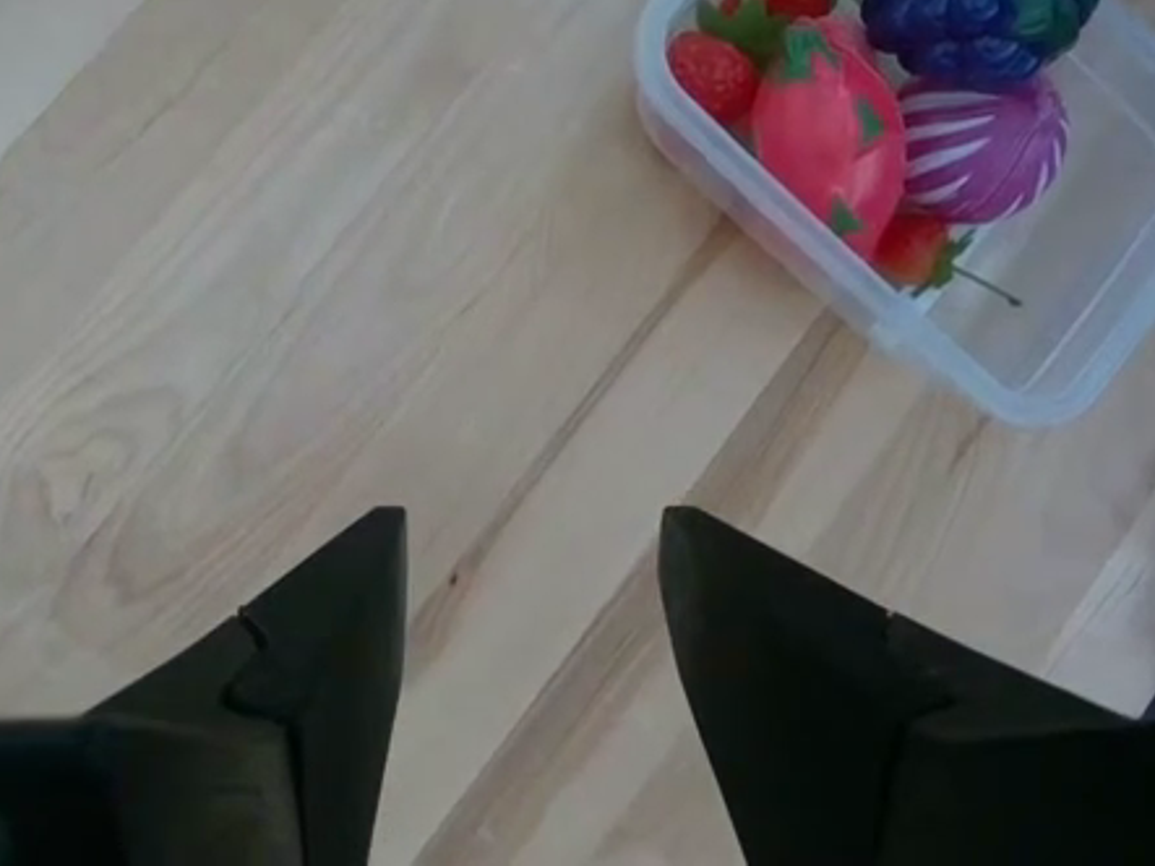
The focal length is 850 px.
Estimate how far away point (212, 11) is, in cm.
26.5
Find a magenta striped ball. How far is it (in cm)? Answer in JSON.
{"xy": [984, 147], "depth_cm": 24.9}
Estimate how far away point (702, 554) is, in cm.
9.0
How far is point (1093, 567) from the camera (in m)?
0.297
